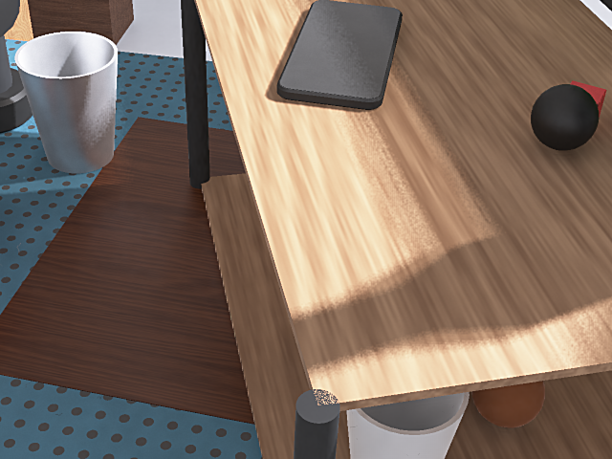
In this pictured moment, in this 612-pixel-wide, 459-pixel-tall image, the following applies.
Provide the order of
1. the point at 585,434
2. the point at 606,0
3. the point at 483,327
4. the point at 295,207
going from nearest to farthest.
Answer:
the point at 483,327, the point at 295,207, the point at 585,434, the point at 606,0

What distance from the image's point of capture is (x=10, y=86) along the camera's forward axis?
902 millimetres

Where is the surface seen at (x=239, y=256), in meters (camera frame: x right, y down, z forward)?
(-0.055, 0.023, 0.754)

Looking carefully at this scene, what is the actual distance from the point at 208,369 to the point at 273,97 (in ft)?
0.682

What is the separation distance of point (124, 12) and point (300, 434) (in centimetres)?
256.4

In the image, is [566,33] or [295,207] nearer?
[295,207]

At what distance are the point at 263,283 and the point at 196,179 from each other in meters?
0.151

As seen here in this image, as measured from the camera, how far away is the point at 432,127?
1.867 ft

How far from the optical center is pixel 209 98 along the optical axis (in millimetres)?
967

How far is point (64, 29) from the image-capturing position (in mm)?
2701

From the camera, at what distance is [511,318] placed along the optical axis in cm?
43.5

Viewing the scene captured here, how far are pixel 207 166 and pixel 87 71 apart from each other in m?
0.153

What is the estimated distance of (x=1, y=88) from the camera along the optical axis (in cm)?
89.0

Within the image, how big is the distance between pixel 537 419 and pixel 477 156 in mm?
204

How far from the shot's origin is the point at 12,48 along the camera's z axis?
40.91 inches

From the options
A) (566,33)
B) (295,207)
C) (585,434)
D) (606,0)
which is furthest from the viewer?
(606,0)

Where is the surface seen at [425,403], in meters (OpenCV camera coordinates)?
(0.075, 0.110, 0.572)

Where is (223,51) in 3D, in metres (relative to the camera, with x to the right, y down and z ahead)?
(-0.059, -0.126, 0.639)

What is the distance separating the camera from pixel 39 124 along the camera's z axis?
0.820 metres

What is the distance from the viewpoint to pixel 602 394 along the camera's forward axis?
649mm

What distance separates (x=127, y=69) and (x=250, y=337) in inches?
17.66

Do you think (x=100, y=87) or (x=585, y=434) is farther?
(x=100, y=87)
